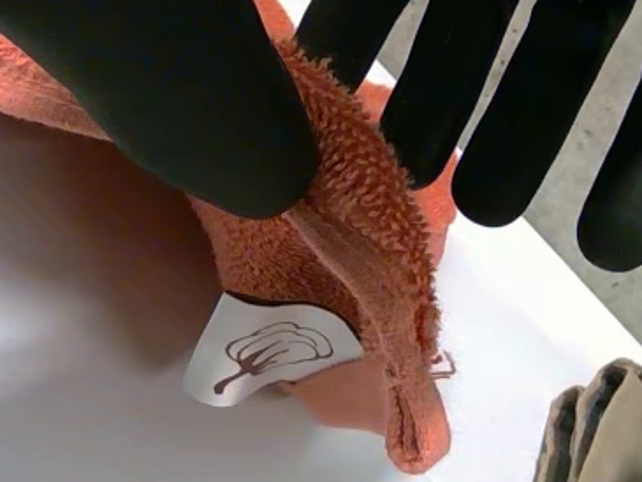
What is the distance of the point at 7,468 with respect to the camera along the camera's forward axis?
14.9cm

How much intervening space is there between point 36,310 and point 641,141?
14.4 cm

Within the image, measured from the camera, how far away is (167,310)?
0.20 m

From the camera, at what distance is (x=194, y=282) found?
0.22 meters

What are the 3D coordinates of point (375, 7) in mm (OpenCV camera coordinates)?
(11, -44, 131)

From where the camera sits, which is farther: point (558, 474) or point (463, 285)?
point (463, 285)

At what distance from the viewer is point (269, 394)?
0.21 metres

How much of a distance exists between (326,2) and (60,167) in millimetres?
117

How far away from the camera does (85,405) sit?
0.17 meters

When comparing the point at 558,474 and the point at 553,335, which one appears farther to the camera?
the point at 553,335

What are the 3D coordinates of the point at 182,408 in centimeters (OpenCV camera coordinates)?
(-3.6, 4.4, 18.7)

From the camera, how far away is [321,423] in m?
0.22

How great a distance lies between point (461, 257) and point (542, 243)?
0.588ft

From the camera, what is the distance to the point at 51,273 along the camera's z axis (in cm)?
18.8

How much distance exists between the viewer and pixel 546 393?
35.3cm

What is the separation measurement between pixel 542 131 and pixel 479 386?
20.3 cm

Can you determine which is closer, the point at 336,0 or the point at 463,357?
the point at 336,0

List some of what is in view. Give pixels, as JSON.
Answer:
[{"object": "white label", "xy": [268, 352]}]
